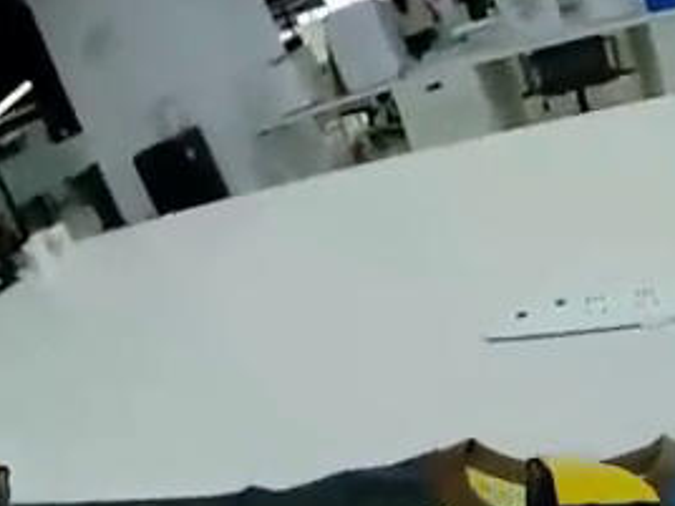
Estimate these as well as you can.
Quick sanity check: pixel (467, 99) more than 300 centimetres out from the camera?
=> No
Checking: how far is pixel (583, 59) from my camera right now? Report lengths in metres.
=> Its depth is about 2.808 metres.
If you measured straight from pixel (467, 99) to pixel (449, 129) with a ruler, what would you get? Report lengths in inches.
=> Roughly 6.2 inches in a straight line.
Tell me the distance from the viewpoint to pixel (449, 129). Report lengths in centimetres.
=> It's 226.0 centimetres away.
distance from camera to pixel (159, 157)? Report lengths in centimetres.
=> Estimated at 263.5 centimetres.
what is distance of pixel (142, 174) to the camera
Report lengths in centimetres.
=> I'd estimate 267.6 centimetres.
